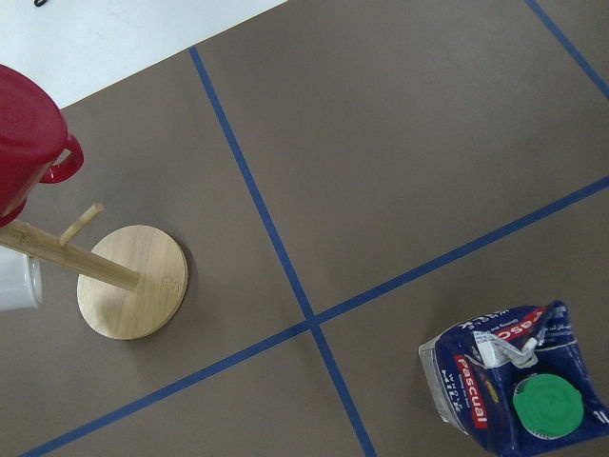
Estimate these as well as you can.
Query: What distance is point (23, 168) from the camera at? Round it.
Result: 23 cm.
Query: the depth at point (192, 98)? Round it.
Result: 56 cm.
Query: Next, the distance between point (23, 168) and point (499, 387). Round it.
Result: 28 cm.
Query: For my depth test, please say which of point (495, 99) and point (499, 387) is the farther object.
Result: Point (495, 99).
